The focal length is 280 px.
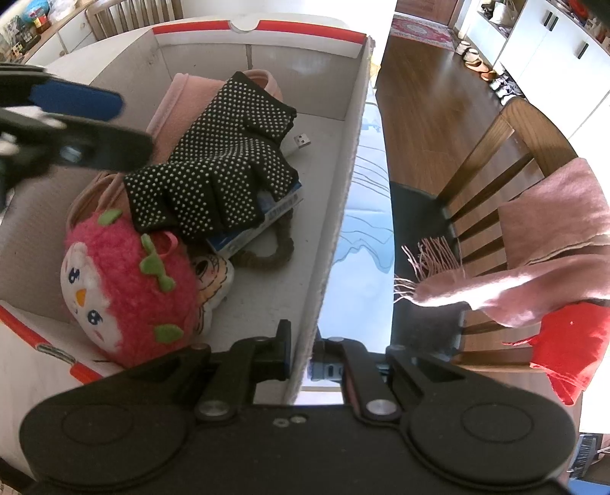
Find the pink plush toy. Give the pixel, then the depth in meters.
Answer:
[126,286], 0.114 meters

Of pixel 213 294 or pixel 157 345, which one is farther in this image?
pixel 213 294

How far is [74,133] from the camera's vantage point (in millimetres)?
63

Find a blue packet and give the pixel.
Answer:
(266, 217)

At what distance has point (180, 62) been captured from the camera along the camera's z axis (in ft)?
0.73

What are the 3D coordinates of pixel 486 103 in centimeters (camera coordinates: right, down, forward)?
(132.3, -110.4, 143.9)

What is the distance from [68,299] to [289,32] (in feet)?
0.83

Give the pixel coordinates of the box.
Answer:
[345,182]

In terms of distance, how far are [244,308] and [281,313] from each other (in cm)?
2.7

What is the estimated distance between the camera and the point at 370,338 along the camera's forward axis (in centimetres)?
20.3

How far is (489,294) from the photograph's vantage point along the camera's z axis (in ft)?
1.34

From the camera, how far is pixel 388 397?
0.197 feet

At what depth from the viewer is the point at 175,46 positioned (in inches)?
7.95

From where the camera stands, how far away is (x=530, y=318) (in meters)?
0.32

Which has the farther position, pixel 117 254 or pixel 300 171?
pixel 300 171

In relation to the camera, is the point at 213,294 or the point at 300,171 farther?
the point at 300,171

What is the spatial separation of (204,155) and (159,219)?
5.9 cm

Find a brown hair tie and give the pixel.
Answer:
(266, 259)

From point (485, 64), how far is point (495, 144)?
7.030ft

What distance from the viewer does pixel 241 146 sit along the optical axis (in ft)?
0.55

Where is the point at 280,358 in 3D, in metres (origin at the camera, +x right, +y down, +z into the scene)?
(-0.006, 0.032, 0.088)

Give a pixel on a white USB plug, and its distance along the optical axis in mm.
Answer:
(299, 142), 242 mm
